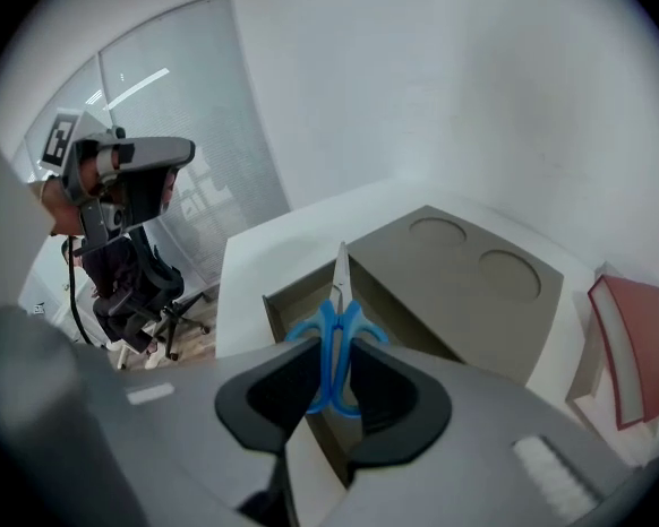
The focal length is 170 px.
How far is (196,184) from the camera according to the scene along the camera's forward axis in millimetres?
1043

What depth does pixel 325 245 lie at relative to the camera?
0.329m

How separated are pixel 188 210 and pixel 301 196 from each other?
95.8cm

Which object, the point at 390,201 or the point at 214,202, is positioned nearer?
the point at 390,201

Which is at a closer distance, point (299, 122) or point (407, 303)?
point (407, 303)

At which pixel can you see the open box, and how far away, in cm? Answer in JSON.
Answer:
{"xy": [481, 311], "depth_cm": 12.6}

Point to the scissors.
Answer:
(340, 293)

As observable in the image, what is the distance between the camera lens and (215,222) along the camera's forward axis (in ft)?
4.160

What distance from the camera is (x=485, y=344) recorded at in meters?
0.109

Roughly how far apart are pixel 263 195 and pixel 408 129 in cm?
120.4

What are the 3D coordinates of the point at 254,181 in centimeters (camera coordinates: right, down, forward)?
(-59.8, -64.3, 120.9)

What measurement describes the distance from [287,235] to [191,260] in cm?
153.2

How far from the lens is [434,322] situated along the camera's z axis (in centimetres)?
13.6

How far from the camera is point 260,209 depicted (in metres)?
1.368

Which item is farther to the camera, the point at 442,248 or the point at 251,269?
the point at 251,269

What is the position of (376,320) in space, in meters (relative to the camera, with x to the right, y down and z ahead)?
(0.057, 0.070, 0.198)

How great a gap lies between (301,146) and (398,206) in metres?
1.164

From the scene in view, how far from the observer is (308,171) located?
4.286ft

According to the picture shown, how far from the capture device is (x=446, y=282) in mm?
159
